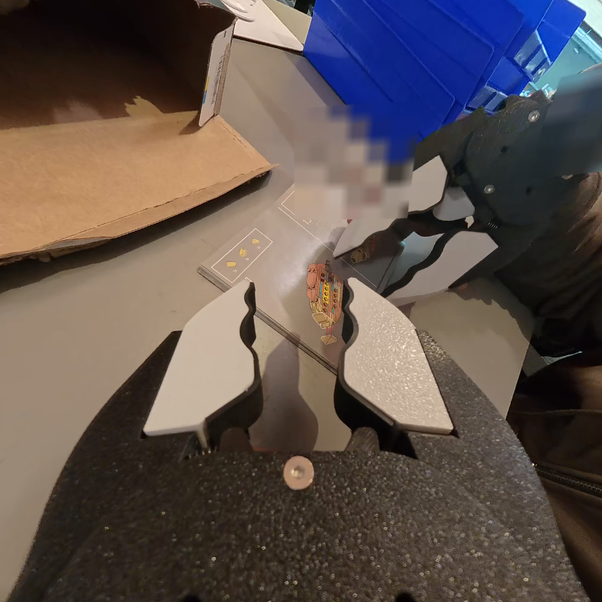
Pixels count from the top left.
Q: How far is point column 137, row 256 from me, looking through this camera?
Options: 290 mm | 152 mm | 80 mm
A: 152 mm
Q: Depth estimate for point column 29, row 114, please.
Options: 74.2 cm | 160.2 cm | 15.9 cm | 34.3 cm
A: 15.9 cm
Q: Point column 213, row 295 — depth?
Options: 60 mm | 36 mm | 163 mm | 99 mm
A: 163 mm
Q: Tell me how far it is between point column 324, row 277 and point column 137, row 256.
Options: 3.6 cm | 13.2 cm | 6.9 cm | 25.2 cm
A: 13.2 cm
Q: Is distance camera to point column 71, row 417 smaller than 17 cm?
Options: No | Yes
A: Yes
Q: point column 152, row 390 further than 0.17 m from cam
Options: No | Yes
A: No
